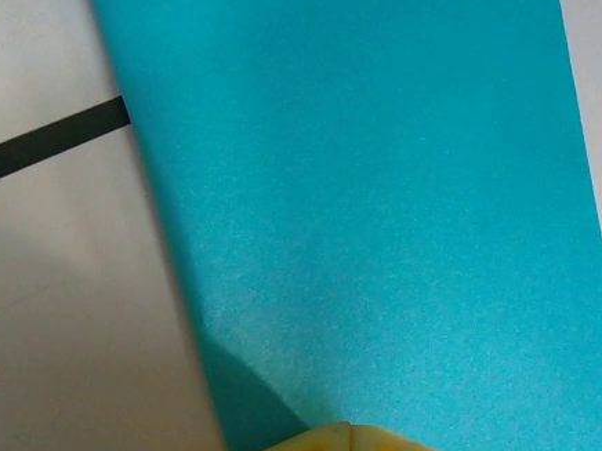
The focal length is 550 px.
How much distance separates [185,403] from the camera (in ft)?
0.269

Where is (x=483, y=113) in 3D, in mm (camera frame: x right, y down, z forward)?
(37, -23, 110)

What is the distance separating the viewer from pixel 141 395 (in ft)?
0.260

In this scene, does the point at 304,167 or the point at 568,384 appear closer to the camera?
the point at 304,167

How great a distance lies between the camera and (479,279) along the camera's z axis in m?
0.108

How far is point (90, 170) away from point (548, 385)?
102 mm

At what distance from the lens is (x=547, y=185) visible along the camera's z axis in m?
0.118

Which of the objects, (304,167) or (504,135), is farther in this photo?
(504,135)

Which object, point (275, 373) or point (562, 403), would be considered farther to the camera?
point (562, 403)

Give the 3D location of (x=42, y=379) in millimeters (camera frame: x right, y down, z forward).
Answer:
(-35, 21, 74)

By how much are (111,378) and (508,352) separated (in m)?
0.078

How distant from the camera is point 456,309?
0.345ft

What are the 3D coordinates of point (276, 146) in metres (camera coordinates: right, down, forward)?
(-0.004, -0.013, 0.090)

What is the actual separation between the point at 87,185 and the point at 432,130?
0.204ft

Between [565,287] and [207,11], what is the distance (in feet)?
0.308

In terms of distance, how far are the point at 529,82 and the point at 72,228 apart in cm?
9.5

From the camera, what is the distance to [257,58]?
0.089 metres

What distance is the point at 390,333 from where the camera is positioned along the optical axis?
9.8 centimetres

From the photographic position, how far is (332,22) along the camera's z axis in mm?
95

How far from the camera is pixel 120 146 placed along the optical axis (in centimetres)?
8.0

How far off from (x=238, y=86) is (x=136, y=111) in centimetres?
1.6
